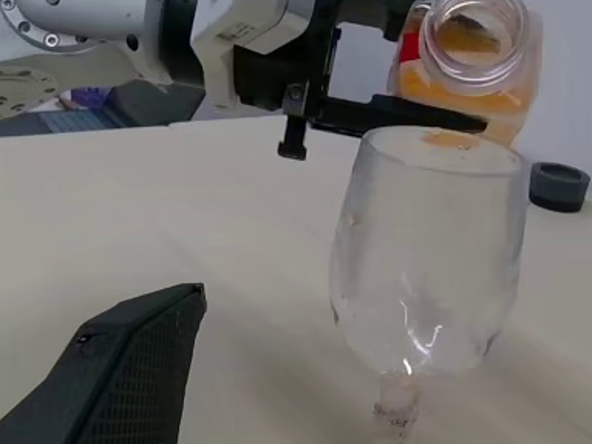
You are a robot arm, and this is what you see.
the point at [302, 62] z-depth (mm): 249
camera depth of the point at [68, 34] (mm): 273
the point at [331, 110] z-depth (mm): 252
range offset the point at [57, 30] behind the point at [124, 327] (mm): 193
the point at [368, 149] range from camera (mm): 214
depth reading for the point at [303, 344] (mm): 398
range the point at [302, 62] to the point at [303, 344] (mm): 207
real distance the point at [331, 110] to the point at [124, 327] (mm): 187
